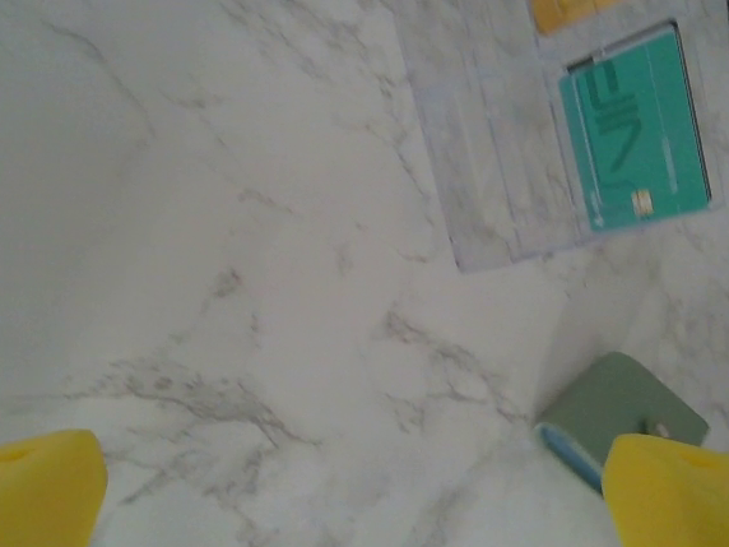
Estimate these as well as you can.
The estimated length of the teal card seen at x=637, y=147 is 8.9 cm.
